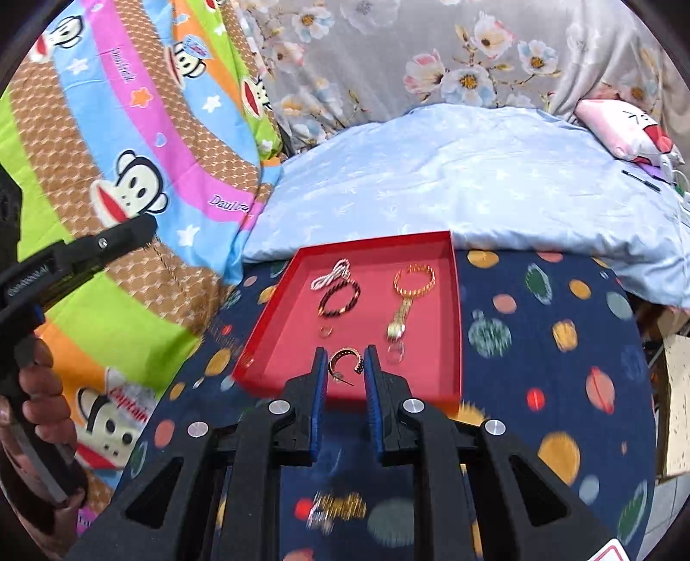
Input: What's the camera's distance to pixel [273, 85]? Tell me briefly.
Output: Roughly 82.4 cm.
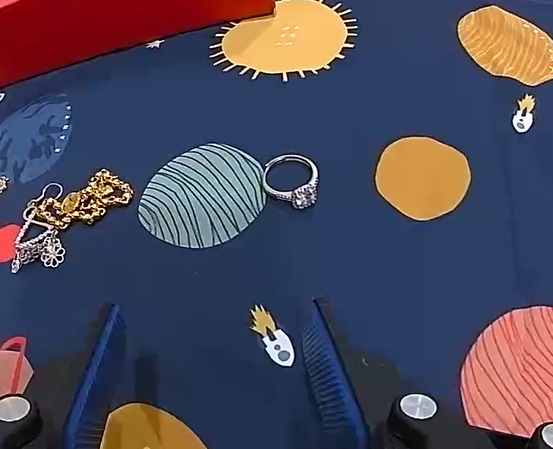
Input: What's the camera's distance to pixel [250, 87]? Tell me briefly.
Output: Roughly 20.8 cm.
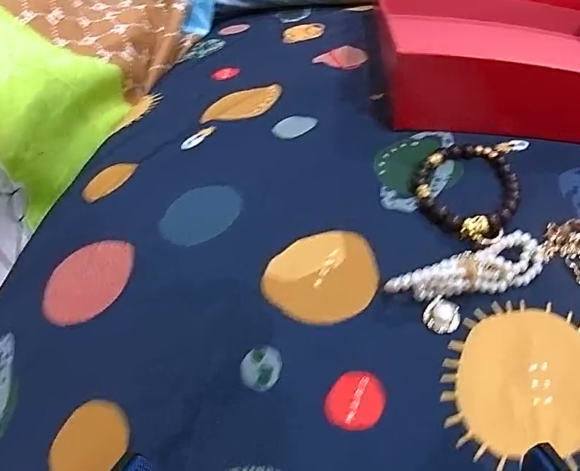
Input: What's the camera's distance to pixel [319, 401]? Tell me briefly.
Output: Roughly 14.1 cm.
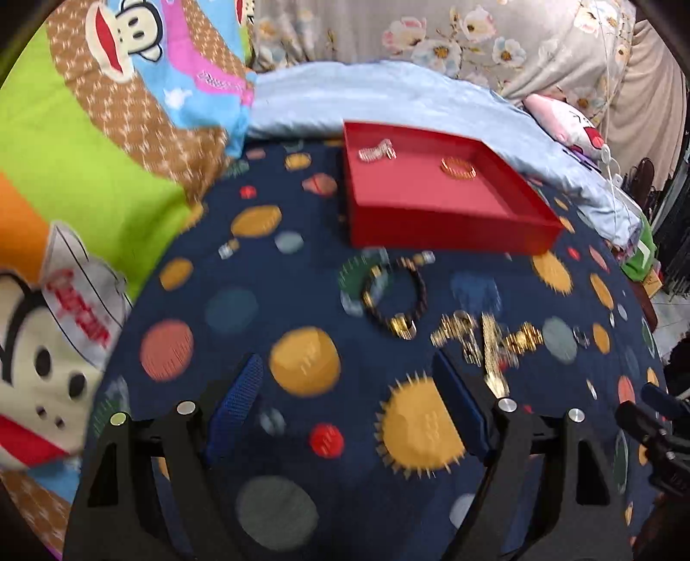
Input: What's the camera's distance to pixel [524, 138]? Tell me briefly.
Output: Roughly 53.7 cm.
